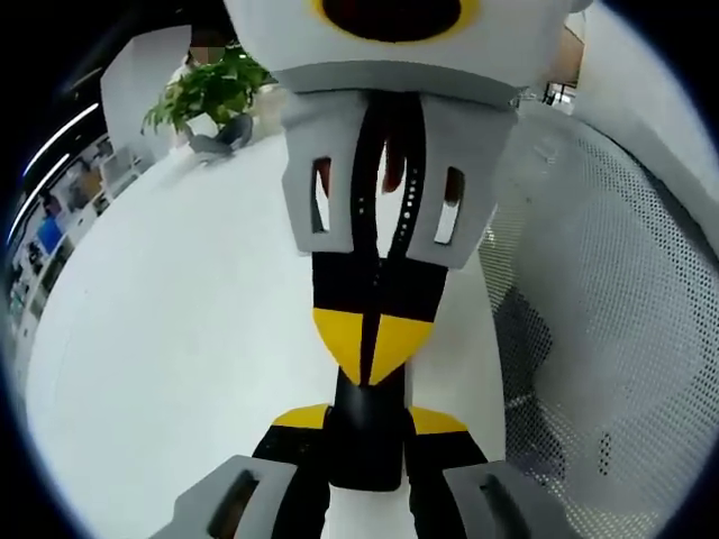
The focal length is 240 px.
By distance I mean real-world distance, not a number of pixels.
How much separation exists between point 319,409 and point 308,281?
0.376 feet

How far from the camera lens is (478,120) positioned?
6.0 centimetres

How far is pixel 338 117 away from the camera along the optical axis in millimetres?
67

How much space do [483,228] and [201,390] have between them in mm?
199

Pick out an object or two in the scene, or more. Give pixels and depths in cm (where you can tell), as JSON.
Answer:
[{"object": "narrow black remote", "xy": [365, 449], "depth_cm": 9.9}, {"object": "leafy green plant", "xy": [214, 90]}, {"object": "white table", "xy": [191, 337], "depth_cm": 15.5}]

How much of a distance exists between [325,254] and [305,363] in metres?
0.090

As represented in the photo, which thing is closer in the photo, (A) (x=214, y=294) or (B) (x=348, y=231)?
(B) (x=348, y=231)

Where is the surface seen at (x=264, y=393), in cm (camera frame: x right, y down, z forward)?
(-7.0, 7.0, 13.4)

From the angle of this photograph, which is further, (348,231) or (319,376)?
(319,376)

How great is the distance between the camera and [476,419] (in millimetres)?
123

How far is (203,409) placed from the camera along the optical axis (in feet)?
0.398

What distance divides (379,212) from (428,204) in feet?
0.569

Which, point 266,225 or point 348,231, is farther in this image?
point 266,225

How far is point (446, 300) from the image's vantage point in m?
0.178

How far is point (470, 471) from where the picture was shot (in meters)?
0.052

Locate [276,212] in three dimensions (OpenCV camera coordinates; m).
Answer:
(-0.110, -0.087, 0.252)

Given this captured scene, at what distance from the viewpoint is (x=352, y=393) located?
4.99 inches

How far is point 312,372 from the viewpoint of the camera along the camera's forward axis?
0.475 feet
